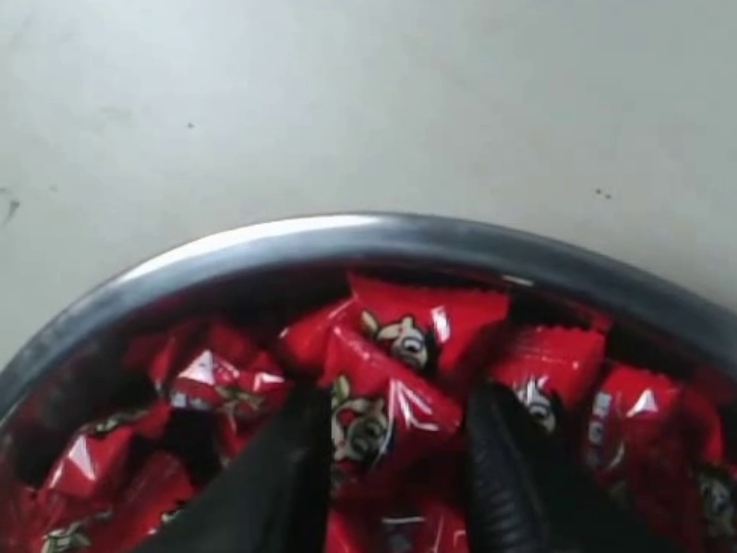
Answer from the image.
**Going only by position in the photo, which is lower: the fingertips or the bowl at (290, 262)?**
In the photo, the fingertips appear lower than the bowl at (290, 262).

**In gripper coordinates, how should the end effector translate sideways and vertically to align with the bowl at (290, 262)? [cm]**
You'd move 1.9 cm left and 2.1 cm up.

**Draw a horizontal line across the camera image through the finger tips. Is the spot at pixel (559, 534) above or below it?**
The spot at pixel (559, 534) appears below the finger tips in the camera image.

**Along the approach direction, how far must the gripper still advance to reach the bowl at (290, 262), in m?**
Around 0.022 m forward.

